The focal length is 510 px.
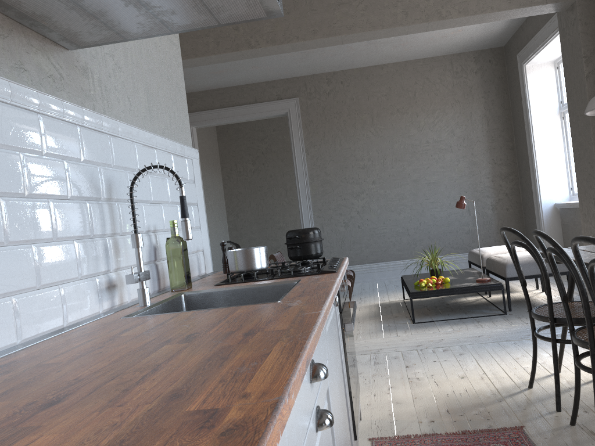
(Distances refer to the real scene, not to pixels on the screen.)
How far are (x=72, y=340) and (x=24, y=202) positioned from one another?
38 cm

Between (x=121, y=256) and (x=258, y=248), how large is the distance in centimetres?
57

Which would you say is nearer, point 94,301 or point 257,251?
point 94,301

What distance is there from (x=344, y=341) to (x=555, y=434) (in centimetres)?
109

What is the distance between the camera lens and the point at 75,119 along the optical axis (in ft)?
5.23

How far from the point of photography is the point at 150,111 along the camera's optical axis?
7.52 feet

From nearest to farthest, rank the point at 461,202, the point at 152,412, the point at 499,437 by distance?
the point at 152,412 < the point at 499,437 < the point at 461,202

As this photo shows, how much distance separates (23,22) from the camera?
144cm

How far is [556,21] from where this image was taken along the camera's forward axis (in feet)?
18.3

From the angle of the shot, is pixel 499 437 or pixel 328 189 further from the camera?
pixel 328 189

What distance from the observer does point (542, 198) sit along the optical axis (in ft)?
22.4

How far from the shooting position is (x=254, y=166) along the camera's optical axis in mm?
10455

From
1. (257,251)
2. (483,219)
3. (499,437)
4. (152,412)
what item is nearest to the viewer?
(152,412)

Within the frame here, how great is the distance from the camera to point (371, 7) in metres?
4.85

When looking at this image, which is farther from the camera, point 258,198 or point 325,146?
point 258,198

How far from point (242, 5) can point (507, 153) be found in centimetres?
693

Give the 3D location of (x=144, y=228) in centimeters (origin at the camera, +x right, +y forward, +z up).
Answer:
(-68, 200, -2)

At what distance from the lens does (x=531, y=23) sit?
6434 millimetres

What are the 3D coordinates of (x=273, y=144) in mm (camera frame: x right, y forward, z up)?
(-926, 10410, 1581)

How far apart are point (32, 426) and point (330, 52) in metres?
6.88

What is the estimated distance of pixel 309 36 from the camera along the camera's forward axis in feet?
16.1

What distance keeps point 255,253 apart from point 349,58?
19.1 ft

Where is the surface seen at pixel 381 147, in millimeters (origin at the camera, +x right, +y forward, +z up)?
(945, 7882, 1161)
